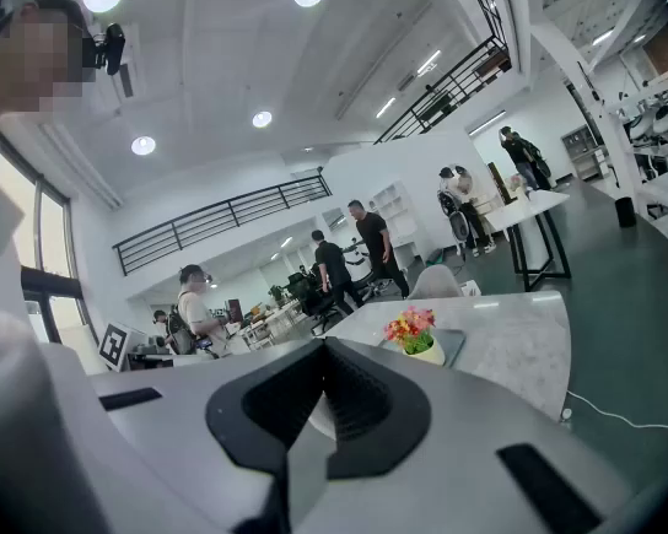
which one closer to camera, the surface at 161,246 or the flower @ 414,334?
flower @ 414,334
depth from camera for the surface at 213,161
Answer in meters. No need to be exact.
4.0
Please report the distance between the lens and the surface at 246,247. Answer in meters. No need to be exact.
4.4
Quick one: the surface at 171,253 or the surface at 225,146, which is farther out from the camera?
surface at 225,146
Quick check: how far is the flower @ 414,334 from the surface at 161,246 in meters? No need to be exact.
4.9
